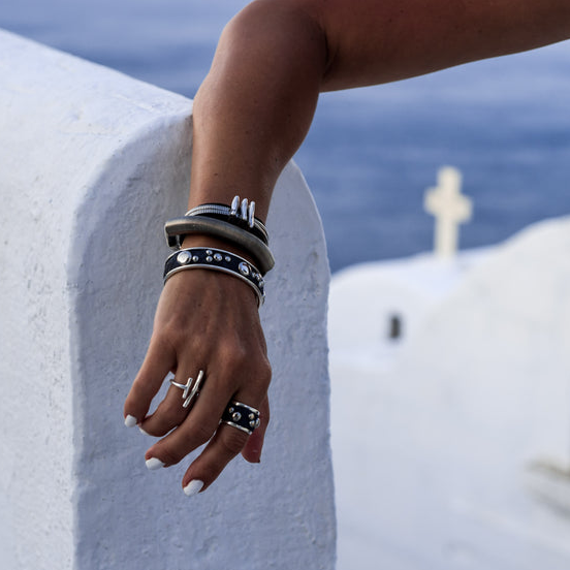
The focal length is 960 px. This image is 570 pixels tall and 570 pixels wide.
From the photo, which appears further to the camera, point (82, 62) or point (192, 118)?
point (82, 62)

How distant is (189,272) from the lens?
88cm

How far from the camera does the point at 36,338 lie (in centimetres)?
104

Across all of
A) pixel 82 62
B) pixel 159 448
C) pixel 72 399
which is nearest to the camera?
pixel 159 448

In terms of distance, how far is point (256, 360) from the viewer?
861mm

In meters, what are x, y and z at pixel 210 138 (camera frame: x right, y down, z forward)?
(-0.07, -0.15, 0.96)

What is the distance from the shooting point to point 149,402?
85cm

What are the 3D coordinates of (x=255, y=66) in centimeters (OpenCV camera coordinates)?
(-3, -23, 100)

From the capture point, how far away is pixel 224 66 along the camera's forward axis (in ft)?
3.33

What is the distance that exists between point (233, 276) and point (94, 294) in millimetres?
175

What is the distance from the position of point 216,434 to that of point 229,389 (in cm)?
4

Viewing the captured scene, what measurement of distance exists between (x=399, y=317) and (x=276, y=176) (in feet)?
20.7

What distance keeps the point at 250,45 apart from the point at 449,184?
296 inches

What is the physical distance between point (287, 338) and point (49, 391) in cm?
29

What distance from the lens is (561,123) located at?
46.0m

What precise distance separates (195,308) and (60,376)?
0.74ft

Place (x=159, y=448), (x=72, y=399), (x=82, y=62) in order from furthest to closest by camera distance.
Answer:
(x=82, y=62) > (x=72, y=399) > (x=159, y=448)

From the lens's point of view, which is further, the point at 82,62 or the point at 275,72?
the point at 82,62

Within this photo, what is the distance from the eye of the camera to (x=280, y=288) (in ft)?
3.72

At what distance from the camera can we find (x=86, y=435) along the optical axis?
100 cm

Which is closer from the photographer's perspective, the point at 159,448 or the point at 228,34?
the point at 159,448

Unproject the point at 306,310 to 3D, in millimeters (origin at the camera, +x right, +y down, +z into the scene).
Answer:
(26, 31, 1160)

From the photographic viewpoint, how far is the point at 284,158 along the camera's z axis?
1.01 metres
